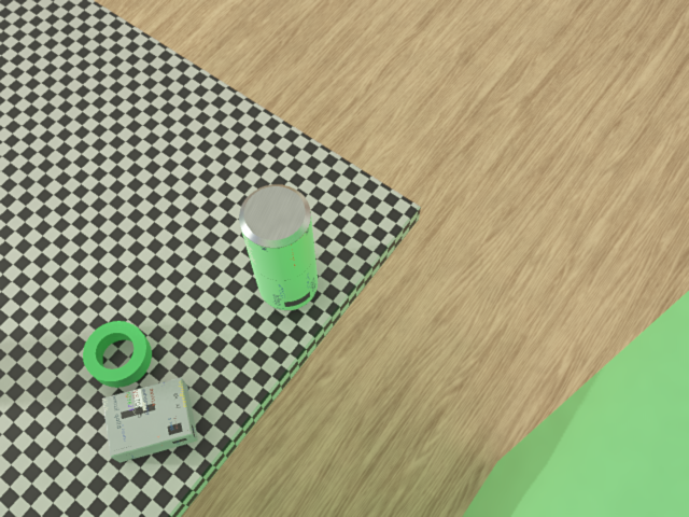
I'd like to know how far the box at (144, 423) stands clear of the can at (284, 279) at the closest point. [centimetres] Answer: 10
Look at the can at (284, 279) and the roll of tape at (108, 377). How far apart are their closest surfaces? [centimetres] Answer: 10
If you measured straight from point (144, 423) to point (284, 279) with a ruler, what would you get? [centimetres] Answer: 16
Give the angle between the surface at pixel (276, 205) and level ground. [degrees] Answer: 0
